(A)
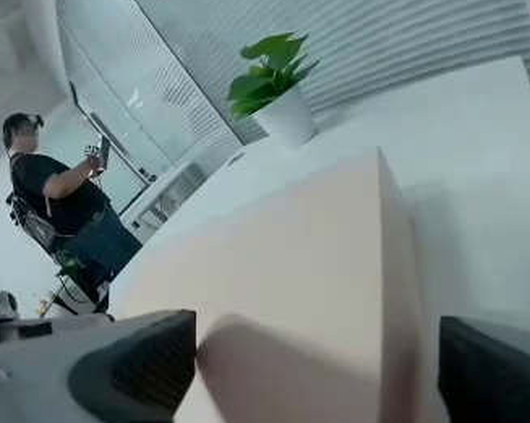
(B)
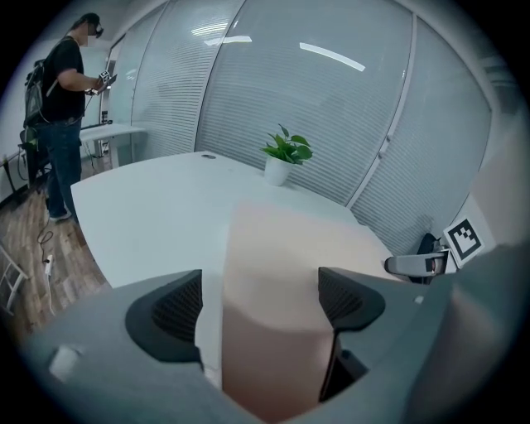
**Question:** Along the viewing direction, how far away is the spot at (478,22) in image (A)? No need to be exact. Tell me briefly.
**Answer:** The spot at (478,22) in image (A) is at a depth of 11 inches.

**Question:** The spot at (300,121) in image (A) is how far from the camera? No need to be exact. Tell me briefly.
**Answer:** The spot at (300,121) in image (A) lies at roughly 16 inches from the camera.

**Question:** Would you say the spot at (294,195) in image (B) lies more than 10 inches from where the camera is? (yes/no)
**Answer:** yes

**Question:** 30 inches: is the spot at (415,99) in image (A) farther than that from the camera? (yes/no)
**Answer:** no

